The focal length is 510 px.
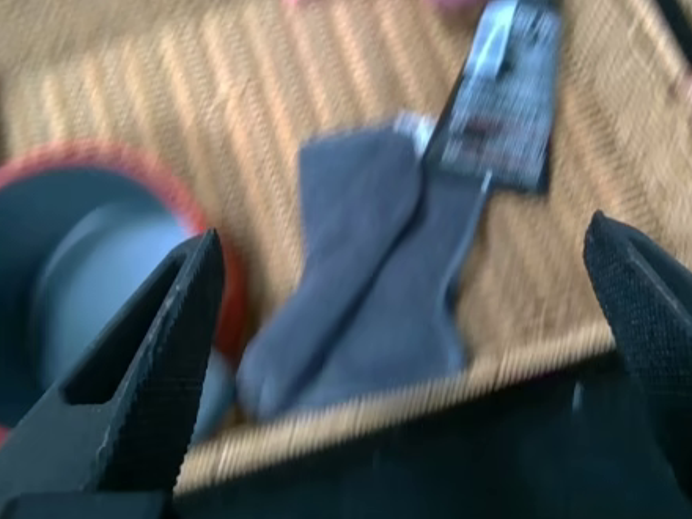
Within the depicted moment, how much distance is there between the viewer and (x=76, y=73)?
1.140 feet

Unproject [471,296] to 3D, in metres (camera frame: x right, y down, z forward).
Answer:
(0.072, 0.021, 0.291)

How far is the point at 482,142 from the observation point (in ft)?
0.930

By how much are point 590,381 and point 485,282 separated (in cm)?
7.9

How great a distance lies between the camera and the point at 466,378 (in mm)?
227

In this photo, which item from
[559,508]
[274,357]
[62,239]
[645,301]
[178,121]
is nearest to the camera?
[645,301]

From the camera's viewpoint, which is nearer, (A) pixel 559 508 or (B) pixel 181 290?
(B) pixel 181 290

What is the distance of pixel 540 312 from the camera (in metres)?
0.285

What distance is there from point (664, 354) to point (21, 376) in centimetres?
31.5

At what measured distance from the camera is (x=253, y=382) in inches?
8.66

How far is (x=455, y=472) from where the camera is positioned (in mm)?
275

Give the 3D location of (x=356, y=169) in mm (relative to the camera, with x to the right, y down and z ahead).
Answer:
(6, -50, 283)

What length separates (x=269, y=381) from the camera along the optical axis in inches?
8.74

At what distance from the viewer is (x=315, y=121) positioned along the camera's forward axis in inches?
12.76

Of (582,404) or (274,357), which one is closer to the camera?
(274,357)

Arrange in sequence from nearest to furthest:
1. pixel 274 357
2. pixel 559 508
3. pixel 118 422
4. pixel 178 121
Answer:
1. pixel 118 422
2. pixel 274 357
3. pixel 559 508
4. pixel 178 121

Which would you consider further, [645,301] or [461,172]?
[461,172]

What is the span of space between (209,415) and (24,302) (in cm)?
16.0

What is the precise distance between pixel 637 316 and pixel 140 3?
1.145 feet

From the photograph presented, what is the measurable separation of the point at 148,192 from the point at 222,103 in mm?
92

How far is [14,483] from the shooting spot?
0.066 m

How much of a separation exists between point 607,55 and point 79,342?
350mm

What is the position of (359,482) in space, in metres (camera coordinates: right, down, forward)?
(0.008, 0.123, 0.281)
